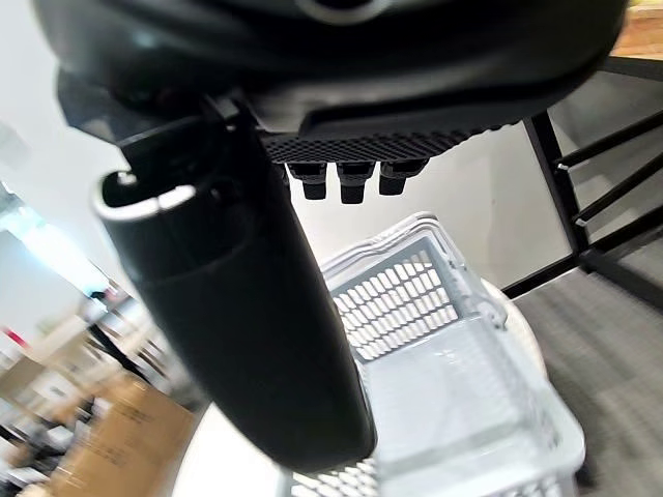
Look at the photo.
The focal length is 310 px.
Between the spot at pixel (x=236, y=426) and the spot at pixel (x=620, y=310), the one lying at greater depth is the spot at pixel (x=620, y=310).
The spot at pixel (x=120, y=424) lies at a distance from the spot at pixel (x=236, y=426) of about 156.4 cm.
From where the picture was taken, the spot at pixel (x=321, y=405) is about 7.0 cm away.
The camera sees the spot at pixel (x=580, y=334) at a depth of 81.1 cm.
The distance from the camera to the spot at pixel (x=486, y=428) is 43.0 cm.
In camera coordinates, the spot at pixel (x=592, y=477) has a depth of 58.7 cm.
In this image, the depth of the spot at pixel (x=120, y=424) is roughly 124.4 cm.
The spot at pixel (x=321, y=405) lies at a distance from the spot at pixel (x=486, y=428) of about 46.4 cm.
